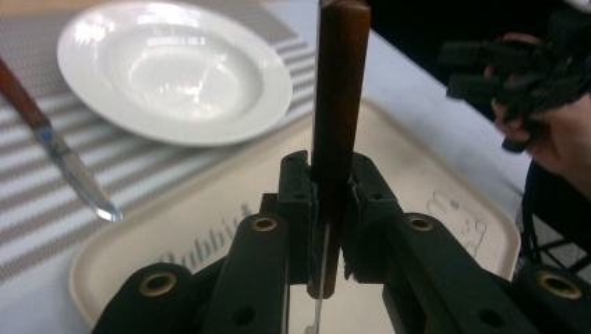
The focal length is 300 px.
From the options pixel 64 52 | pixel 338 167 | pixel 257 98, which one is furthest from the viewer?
pixel 257 98

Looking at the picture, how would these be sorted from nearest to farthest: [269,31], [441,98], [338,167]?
[338,167]
[269,31]
[441,98]

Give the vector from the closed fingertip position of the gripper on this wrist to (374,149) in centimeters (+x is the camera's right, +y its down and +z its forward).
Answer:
(8.7, -2.9, 25.7)

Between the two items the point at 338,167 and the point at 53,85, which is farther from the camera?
the point at 53,85

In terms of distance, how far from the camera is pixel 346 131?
0.08m

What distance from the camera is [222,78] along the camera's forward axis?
34.2cm

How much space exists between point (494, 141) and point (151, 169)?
0.52m

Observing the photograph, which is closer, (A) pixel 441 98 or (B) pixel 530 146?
(B) pixel 530 146

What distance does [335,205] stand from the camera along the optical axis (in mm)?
91

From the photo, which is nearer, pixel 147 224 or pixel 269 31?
pixel 147 224

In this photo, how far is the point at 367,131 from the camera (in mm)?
389

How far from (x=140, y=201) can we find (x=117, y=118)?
2.57 inches

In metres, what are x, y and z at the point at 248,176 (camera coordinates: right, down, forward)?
(-0.043, 0.008, 0.281)

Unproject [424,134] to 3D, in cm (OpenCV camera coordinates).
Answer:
(18.6, -4.8, 43.7)

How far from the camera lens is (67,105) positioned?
260 mm

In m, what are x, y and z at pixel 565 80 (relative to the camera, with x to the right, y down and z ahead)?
(0.239, -0.078, 0.267)

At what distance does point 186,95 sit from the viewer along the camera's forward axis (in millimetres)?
308

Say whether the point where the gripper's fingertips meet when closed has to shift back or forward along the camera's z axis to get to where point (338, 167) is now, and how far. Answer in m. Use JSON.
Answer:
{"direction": "back", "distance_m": 0.027}

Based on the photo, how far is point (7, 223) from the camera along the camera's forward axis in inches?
7.68

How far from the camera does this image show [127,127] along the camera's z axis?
228mm

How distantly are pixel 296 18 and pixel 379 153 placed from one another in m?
0.29

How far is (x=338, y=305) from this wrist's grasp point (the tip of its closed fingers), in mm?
164

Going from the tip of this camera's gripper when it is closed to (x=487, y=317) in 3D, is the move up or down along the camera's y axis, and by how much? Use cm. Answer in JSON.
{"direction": "down", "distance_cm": 1.6}

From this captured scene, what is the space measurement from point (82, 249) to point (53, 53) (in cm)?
21.2

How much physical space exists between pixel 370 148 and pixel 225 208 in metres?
0.20

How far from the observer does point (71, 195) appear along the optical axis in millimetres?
218

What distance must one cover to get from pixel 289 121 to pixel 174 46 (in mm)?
154
